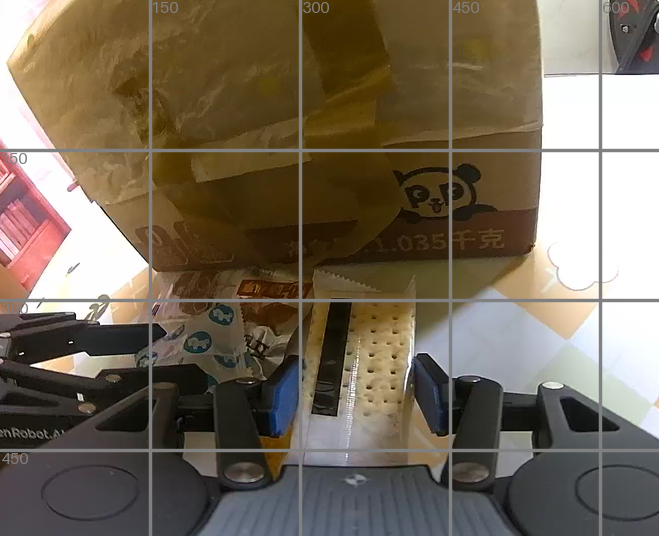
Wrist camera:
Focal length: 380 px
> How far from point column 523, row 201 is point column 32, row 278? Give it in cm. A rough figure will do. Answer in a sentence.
From point column 32, row 278 to point column 523, row 201 it is 109 centimeters.
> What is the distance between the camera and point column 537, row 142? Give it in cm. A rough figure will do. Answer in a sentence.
The camera sees point column 537, row 142 at a depth of 14 centimeters.
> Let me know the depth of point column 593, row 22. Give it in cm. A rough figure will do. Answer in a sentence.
Measured from the camera, point column 593, row 22 is 103 centimeters away.
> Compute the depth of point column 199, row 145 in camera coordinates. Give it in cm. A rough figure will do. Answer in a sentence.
From where the picture was taken, point column 199, row 145 is about 18 centimeters away.
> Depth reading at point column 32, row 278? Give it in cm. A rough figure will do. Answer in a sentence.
By my estimate, point column 32, row 278 is 79 centimeters from the camera.
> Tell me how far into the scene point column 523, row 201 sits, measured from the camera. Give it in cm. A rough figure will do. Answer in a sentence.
Point column 523, row 201 appears at a camera distance of 17 centimeters.
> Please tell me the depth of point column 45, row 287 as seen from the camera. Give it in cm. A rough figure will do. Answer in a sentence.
The depth of point column 45, row 287 is 39 centimeters.
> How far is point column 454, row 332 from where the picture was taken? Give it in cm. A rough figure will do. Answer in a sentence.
Point column 454, row 332 is at a depth of 18 centimeters.
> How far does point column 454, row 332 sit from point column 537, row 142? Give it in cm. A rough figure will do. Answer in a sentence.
Measured point to point, point column 537, row 142 and point column 454, row 332 are 10 centimeters apart.
